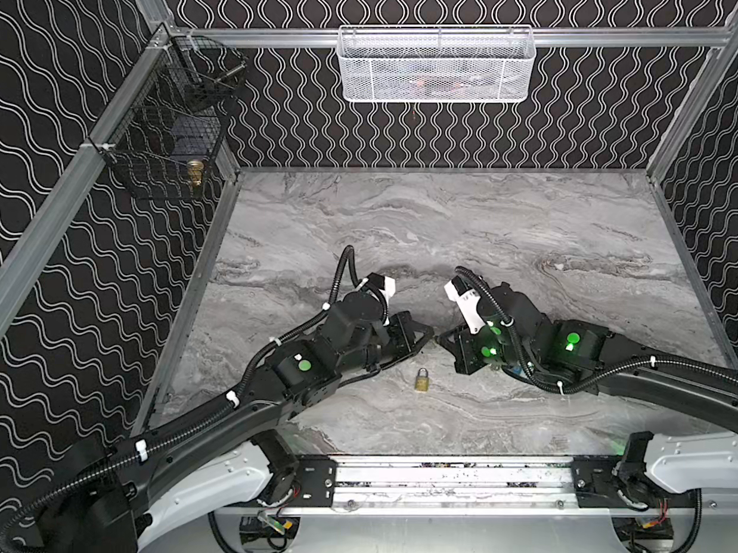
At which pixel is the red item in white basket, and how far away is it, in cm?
(422, 81), 97.3 cm
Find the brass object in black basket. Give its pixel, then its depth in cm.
(195, 165), 82.4 cm
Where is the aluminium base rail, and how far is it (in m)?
(396, 487), 0.768 m
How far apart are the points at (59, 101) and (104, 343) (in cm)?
40.4
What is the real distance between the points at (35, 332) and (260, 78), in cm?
66.7
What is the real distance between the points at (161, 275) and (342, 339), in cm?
57.0
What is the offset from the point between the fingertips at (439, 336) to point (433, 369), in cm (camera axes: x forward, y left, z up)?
11.7, 0.7, -9.7
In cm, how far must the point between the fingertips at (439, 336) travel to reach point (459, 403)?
17.4
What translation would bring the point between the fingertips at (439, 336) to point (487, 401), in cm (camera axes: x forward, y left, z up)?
8.3, -9.5, -14.7
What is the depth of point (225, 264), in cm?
103.9
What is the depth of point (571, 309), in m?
0.96
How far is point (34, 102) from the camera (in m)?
0.62
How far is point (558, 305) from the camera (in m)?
0.97
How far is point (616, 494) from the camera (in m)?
0.74
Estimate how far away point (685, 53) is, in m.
0.99
